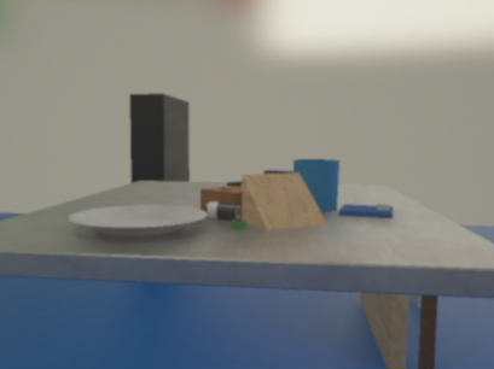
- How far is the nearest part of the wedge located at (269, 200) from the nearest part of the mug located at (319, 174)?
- Roughly 5.2 centimeters
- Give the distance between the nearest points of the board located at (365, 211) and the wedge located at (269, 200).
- Roughly 6.4 centimeters
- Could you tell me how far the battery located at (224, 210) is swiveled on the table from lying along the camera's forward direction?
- Roughly 72°
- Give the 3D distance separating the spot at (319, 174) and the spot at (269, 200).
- Roughly 14.6 centimeters
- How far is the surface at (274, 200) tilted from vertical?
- Roughly 48°
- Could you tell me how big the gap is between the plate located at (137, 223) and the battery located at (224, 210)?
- Roughly 1.7 centimeters
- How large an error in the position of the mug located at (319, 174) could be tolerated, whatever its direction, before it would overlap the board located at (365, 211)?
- Roughly 1.0 centimeters
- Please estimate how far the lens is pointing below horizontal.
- Roughly 6°
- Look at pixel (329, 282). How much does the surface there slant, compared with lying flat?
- Roughly 90°
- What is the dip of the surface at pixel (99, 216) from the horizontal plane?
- Roughly 21°
